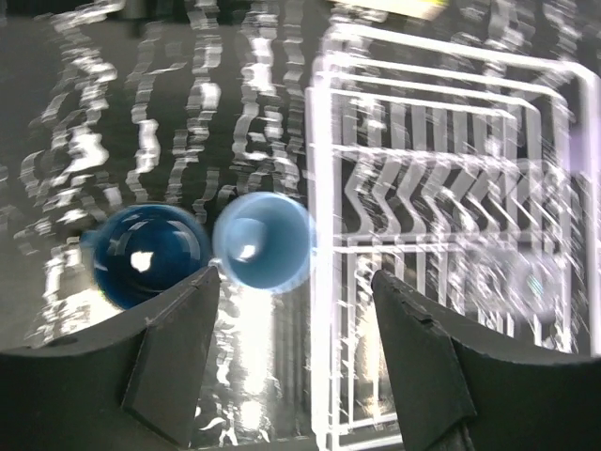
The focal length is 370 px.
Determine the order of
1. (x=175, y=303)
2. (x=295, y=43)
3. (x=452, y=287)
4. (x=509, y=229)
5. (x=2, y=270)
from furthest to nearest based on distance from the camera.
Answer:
(x=509, y=229)
(x=452, y=287)
(x=295, y=43)
(x=2, y=270)
(x=175, y=303)

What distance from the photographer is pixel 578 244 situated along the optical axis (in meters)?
0.532

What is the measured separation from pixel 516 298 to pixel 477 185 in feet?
0.563

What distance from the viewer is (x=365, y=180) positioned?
0.428 metres

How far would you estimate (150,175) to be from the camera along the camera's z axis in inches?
14.10

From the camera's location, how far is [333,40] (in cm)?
41.9

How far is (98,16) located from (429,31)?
37.8cm

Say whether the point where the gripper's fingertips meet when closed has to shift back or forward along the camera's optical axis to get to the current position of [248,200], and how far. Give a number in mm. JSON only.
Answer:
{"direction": "forward", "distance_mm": 135}

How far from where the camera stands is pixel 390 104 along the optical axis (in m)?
0.440

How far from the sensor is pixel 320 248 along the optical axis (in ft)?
1.341

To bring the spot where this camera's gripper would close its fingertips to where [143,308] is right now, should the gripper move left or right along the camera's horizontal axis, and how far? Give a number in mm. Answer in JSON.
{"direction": "left", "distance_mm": 39}

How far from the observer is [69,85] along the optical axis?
33.8 cm

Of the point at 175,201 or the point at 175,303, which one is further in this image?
the point at 175,201

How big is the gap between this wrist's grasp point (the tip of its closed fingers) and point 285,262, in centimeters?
18.6

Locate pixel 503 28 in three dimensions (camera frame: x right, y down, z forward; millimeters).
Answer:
(277, -275, 497)

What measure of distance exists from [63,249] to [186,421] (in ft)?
0.968

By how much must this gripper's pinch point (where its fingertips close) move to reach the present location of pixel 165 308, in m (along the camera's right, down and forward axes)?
(-0.034, 0.002, -0.054)

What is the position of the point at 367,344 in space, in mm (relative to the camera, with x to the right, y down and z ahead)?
(77, 134, 426)

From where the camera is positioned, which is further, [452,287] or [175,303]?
[452,287]

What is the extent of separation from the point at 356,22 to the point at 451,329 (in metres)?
0.437

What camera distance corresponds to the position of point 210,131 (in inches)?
14.82

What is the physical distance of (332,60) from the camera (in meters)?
0.419

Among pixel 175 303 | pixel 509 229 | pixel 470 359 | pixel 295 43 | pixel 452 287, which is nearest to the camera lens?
pixel 470 359

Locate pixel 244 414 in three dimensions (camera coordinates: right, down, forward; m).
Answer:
(-0.060, 0.195, 0.382)

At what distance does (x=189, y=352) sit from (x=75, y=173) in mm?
303

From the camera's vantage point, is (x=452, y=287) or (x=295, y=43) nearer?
(x=295, y=43)

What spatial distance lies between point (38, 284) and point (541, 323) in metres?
0.606
